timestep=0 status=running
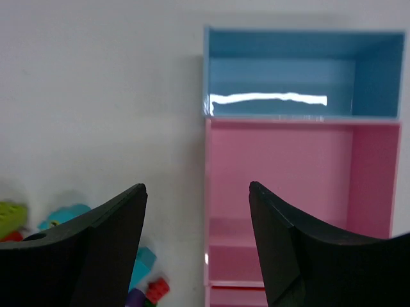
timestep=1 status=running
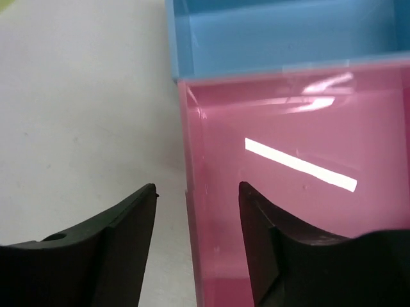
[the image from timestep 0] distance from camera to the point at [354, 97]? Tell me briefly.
That's 278 mm.

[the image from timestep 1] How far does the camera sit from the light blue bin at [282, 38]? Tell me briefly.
That's 202 mm.

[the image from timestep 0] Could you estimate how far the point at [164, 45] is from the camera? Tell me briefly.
The camera is 279 mm from the point at [164, 45].

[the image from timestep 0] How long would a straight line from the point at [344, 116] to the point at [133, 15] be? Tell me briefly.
That's roughly 259 mm.

